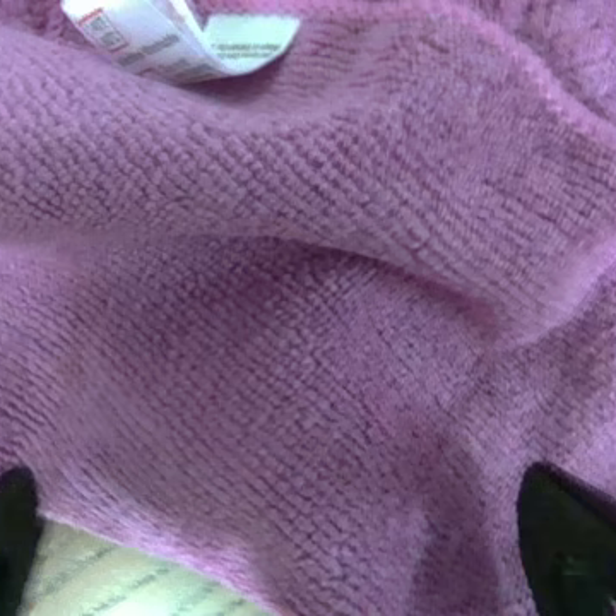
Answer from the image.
If the camera pans right, does the white tag near (144, 31) leave the frame later or earlier than whatever is at the centre right now? Earlier
Drag the white tag near (144, 31) horizontally toward the nearest side edge of the frame. Which of its sides is at the back, right or left? Right
